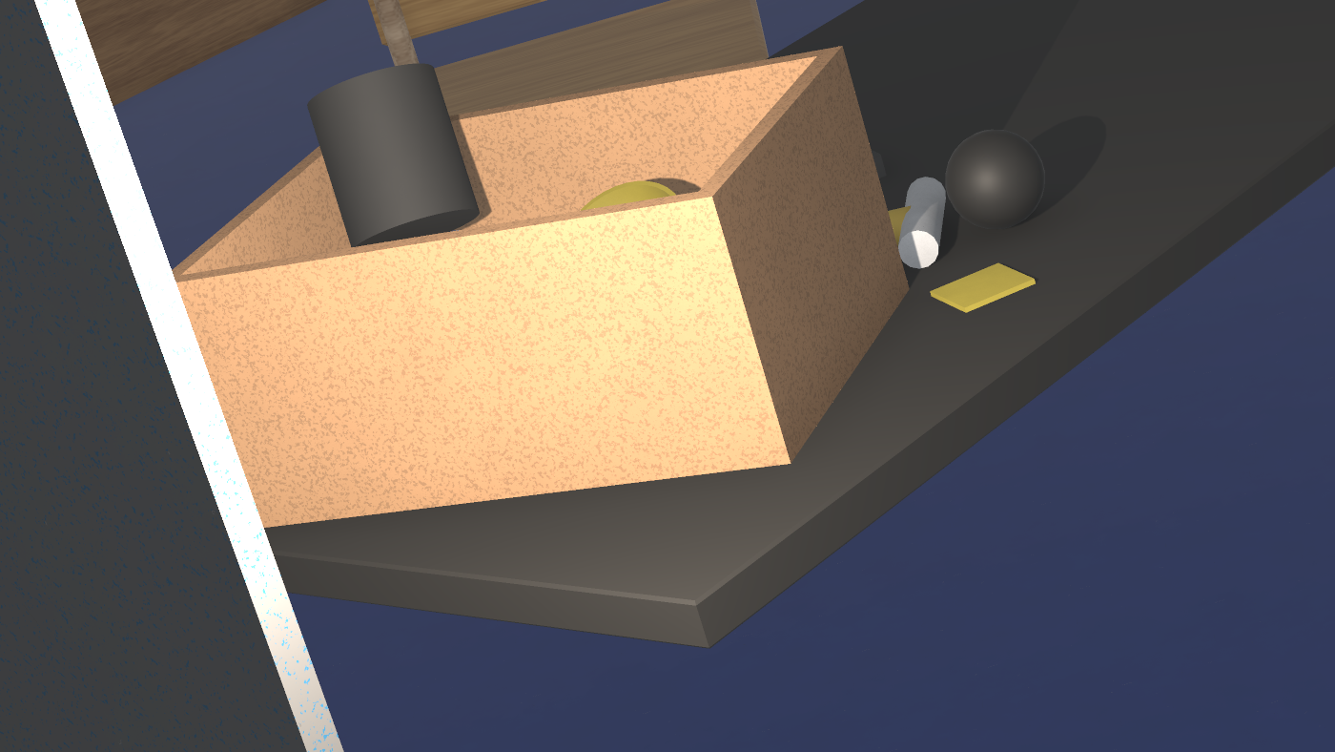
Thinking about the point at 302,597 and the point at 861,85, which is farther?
the point at 302,597

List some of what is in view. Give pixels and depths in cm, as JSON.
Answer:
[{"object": "tile", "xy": [982, 287], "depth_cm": 207.0}]

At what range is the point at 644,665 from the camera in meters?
3.21

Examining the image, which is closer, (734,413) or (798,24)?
(734,413)

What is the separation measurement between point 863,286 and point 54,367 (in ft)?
2.14

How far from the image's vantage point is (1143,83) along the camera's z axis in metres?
2.38

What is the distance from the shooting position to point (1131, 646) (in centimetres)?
294.8

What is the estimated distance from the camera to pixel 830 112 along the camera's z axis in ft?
6.64

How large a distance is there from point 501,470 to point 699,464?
0.13m

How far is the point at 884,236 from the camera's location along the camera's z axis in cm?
208.7

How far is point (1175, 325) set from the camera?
3.64m

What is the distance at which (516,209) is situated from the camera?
217.6cm

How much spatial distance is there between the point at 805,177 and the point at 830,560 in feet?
4.52

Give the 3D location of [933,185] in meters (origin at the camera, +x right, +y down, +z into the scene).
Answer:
(0.183, -0.131, 2.224)

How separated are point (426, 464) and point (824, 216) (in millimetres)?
288

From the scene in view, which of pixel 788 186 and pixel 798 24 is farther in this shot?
pixel 798 24

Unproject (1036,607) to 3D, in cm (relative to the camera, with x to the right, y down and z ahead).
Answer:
(35.1, 22.0, 307.9)

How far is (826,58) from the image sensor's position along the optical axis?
2.04 metres
